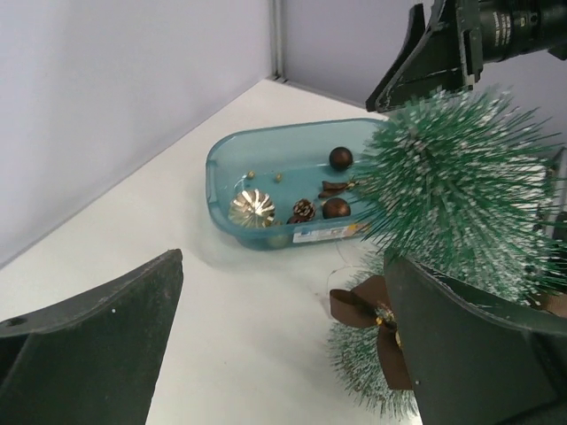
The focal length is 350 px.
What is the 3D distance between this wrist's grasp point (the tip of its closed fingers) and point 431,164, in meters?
0.077

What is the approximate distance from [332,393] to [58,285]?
0.440 metres

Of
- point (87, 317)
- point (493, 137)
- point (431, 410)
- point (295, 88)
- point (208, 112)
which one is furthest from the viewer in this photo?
point (295, 88)

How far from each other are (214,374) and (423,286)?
1.329 feet

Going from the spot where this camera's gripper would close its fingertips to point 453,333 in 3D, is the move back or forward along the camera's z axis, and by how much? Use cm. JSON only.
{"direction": "back", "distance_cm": 6.1}

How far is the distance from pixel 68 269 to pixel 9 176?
0.544 ft

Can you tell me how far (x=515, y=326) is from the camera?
0.221ft

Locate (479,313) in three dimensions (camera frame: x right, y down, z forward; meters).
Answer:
(0.044, 0.023, 0.079)

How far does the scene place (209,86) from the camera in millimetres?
803

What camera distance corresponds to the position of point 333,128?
2.199ft

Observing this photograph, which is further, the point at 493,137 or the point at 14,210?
the point at 14,210

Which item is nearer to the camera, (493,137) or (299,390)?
(493,137)

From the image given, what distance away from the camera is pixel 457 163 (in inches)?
5.86

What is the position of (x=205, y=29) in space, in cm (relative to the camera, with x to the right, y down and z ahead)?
(-17.0, -39.3, 72.7)

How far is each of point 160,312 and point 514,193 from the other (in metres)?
0.154

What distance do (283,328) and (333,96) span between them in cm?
67.4

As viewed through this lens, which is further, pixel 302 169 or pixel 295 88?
pixel 295 88

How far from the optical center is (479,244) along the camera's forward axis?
164mm

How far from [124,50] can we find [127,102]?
0.290 feet

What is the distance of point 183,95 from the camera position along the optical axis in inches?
29.47

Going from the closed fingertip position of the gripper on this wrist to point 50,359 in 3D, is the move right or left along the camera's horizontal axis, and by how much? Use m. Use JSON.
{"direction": "left", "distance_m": 0.044}

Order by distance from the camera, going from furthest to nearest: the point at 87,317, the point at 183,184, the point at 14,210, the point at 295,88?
the point at 295,88, the point at 183,184, the point at 14,210, the point at 87,317

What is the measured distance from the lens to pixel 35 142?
533mm

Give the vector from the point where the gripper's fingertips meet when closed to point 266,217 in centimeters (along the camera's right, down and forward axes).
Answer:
(-3.1, -1.4, 40.8)

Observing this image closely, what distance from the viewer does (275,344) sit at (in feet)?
1.536

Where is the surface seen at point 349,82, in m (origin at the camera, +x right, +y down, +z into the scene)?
(0.167, -0.351, 0.915)

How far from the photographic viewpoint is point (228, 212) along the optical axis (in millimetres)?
559
